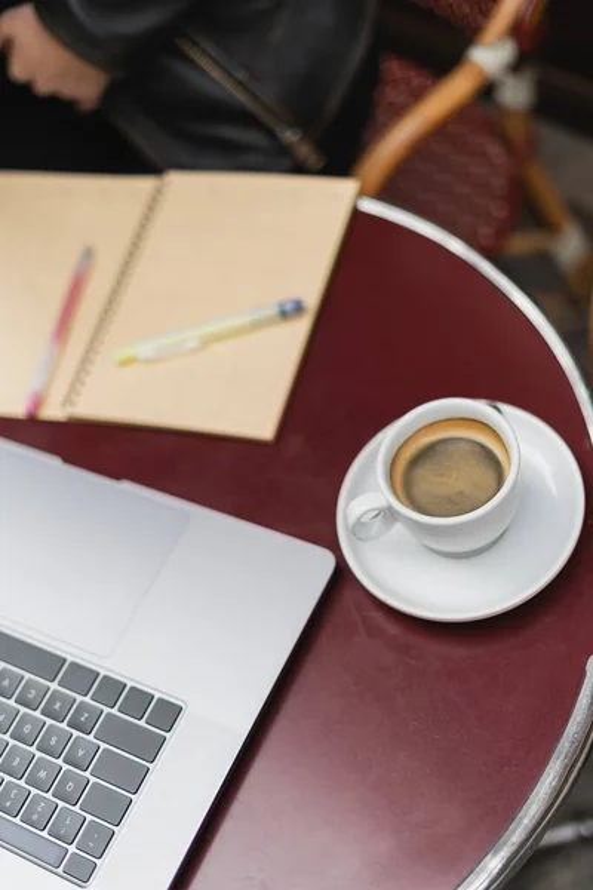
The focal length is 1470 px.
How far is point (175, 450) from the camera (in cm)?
100.7
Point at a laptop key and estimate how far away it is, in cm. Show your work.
Position in the image: (129, 737)
Edge pixels: (100, 724), (159, 749)
Size in the image = √((159 − 100)² + (749 − 724)²) = 64 px
Real size ≈ 3.9 cm
Depth = focal length × real size / size in the image = 1470 × 3.9 / 64 = 89.6 cm
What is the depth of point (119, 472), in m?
1.008
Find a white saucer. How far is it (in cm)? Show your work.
Position in the image: (487, 568)
Edge pixels: (362, 583), (581, 494)
Size in the image = √((581 − 362)² + (583 − 494)²) = 236 px
Real size ≈ 14.6 cm
Depth = focal length × real size / size in the image = 1470 × 14.6 / 236 = 90.9 cm
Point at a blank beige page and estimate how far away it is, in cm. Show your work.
Position in the image: (211, 284)
Edge pixels: (143, 423), (300, 177)
Size in the image = √((300 − 143)² + (423 − 177)²) = 292 px
Real size ≈ 21.0 cm
Depth = focal length × real size / size in the image = 1470 × 21.0 / 292 = 105.7 cm
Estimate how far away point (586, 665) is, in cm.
88.4
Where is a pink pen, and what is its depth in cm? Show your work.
Position in the image: (58, 335)
Edge pixels: (28, 416), (89, 248)
Size in the image = √((89 − 28)² + (416 − 248)²) = 179 px
Real size ≈ 12.8 cm
Depth = focal length × real size / size in the image = 1470 × 12.8 / 179 = 105.1 cm
